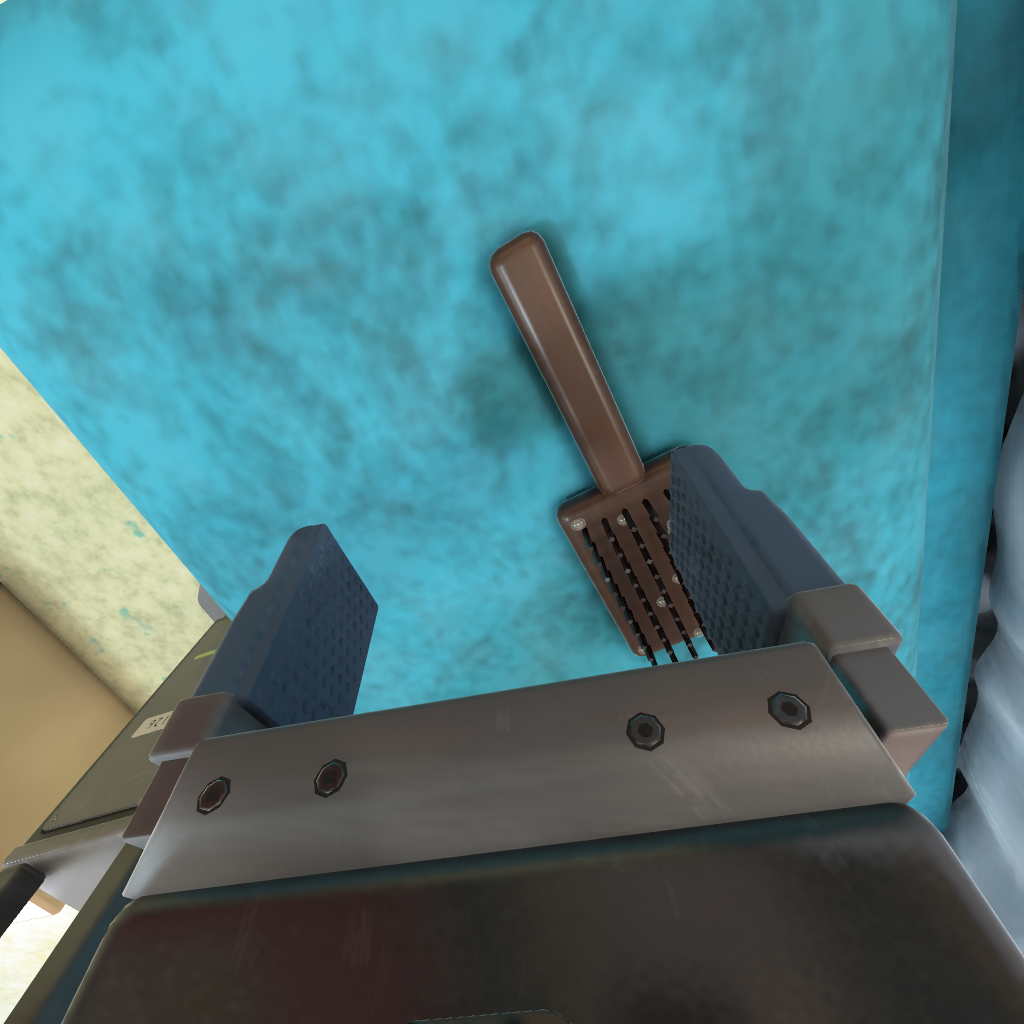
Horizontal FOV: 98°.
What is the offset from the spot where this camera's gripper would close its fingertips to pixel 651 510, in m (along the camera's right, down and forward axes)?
(0.061, -0.008, 0.058)

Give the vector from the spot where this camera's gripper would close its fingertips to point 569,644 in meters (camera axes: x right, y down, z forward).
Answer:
(0.035, 0.069, 0.125)

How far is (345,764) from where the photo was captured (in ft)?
0.204

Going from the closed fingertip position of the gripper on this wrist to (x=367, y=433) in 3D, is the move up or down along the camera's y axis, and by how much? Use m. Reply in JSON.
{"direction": "up", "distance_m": 0.043}

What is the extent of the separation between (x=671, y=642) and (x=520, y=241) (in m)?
0.202

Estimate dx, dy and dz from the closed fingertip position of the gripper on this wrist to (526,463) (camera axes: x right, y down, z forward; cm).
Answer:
(0.8, -3.0, 7.5)

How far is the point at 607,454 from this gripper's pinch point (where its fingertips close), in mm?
78

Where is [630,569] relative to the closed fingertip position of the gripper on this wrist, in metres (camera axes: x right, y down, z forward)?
(0.054, 0.018, 0.065)

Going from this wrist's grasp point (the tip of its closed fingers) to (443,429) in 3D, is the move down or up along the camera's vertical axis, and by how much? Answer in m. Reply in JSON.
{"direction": "up", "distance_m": 0.044}

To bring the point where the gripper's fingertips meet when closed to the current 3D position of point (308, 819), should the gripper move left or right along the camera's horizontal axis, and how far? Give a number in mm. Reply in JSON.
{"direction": "left", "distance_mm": 25}

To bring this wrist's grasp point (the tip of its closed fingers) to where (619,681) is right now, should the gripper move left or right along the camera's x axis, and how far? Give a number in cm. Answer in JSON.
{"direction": "right", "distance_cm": 1.7}

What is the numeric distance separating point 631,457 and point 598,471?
0.015 m

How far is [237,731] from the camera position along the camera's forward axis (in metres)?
0.083

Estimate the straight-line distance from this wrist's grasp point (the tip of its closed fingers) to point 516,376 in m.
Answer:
0.087

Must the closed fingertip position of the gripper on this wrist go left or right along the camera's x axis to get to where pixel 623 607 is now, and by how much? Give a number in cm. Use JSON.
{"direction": "right", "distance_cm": 5.3}

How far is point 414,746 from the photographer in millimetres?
62

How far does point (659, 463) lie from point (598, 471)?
0.028 meters

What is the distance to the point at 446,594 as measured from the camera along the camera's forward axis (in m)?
0.238

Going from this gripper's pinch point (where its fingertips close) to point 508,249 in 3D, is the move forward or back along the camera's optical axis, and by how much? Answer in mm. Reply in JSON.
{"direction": "forward", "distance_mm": 25}

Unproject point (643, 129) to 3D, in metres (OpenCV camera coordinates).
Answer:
(0.046, -0.133, 0.154)
